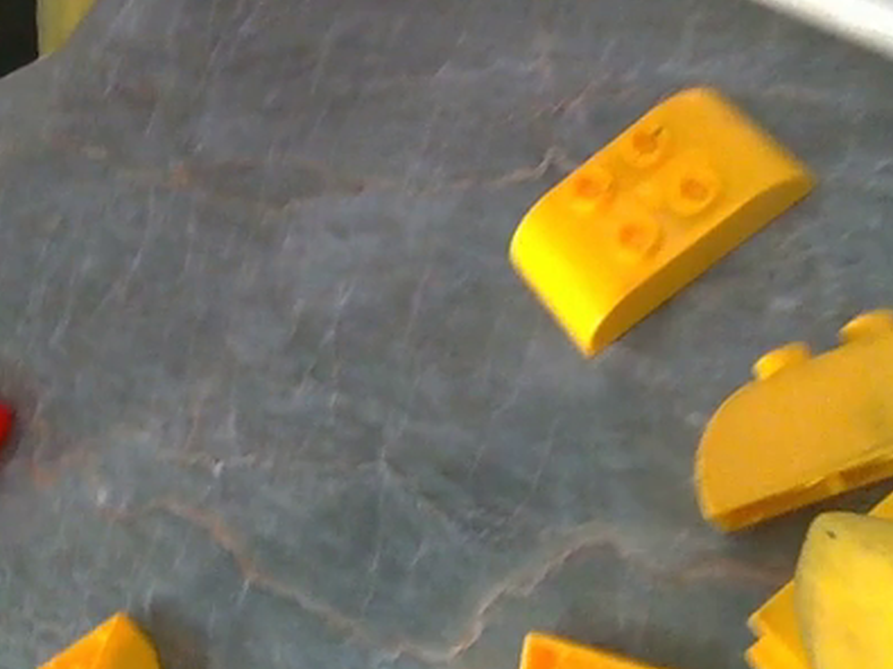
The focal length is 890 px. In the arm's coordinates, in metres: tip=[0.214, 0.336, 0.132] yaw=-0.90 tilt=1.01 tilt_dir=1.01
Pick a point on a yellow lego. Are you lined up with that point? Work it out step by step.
Yellow lego: pixel (690, 181)
Spot straight below the gripper: (606, 613)
Gap right in the image ≈ 0.034 m
Gap up in the image ≈ 0.084 m
Image right, in the arm's axes = (cos(yaw), sin(yaw)) = (cos(-0.90), sin(-0.90)) = (0.622, -0.783)
Image up, in the arm's axes = (-sin(yaw), cos(yaw)) = (0.783, 0.622)
Move = gap right · image right + gap up · image up = 0.034 · (0.622, -0.783) + 0.084 · (0.783, 0.622) = (0.087, 0.026) m
New position = tip + move = (0.214, 0.336) + (0.087, 0.026) = (0.301, 0.362) m
Distance to move = √(0.087² + 0.026²) = 0.091 m
Lined up (within 0.02 m)? 0.091 ≥ 0.02, so no
